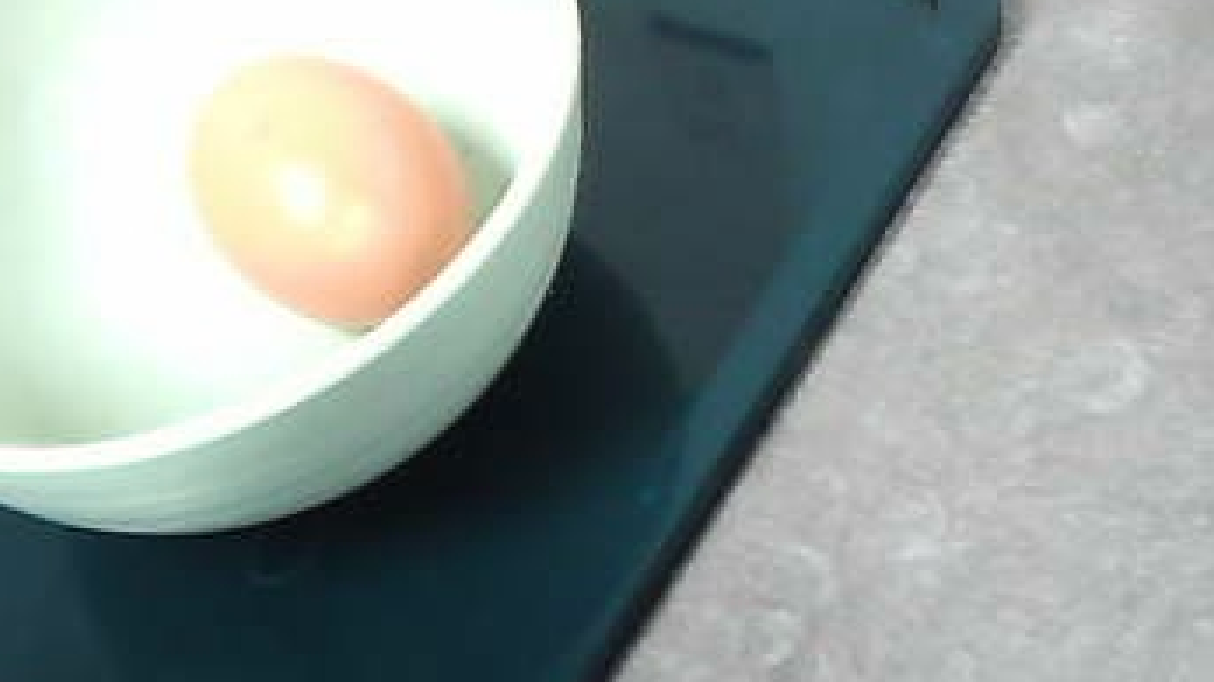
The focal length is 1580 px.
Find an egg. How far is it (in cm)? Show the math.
Pixel: (330, 183)
Endpoints: (240, 268), (408, 100)
Size in pixels = sqrt((408 - 240)**2 + (268 - 100)**2) = 238 px
Real size ~ 3.9 cm
Distance from the camera = focal length * real size / size in pixels = 1580 * 3.9 / 238 = 25.9 cm
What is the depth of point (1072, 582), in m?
0.246
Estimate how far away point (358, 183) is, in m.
0.251
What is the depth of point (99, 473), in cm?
21.2
